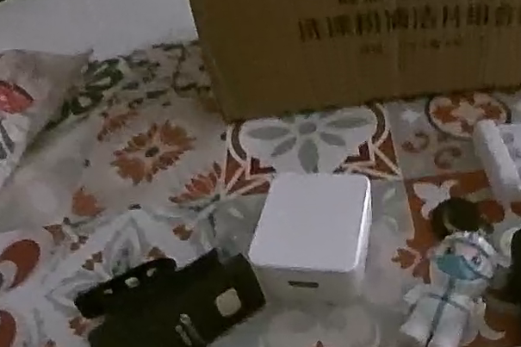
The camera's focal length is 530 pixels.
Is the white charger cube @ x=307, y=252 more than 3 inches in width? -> no
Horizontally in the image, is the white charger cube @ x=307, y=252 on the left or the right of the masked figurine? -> left
